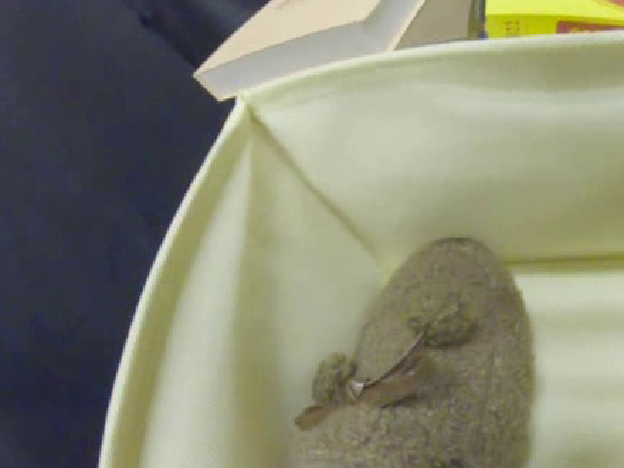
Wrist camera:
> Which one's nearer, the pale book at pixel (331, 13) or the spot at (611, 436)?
spot at (611, 436)
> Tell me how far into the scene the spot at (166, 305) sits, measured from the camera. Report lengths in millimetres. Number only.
122
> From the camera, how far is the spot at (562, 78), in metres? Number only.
0.108
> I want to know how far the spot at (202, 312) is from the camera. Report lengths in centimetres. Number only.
13.3
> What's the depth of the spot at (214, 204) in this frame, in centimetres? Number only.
14.5
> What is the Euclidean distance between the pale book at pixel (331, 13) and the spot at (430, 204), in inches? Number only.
9.1
